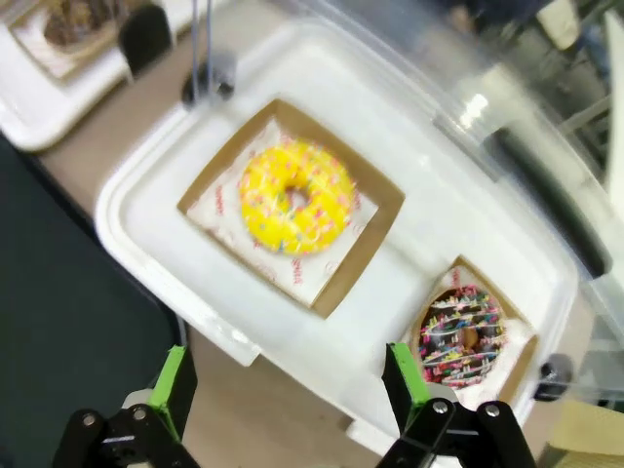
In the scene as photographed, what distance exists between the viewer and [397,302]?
1.015 ft

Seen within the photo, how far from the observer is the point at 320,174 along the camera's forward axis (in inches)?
10.85

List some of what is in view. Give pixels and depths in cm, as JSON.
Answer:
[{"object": "square brown cardboard holder", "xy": [355, 255], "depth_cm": 29.5}]

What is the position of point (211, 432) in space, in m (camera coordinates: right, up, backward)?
(-0.085, -0.160, -0.256)

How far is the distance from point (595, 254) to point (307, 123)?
239mm

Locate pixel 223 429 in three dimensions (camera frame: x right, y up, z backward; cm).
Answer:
(-7.4, -15.7, -25.9)

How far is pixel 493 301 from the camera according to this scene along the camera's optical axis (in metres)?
0.30

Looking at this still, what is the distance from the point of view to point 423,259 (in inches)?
12.76

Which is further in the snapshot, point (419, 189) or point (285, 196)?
point (419, 189)

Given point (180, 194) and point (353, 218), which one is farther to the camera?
point (353, 218)

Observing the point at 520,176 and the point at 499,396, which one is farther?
the point at 499,396

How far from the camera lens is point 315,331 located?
28.7cm

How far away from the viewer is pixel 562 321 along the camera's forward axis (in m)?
0.33

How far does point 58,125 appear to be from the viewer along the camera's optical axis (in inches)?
9.52

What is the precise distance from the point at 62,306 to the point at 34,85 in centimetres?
23.3

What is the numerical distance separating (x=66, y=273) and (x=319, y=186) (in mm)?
228

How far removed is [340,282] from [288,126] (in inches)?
5.66

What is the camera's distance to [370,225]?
304mm
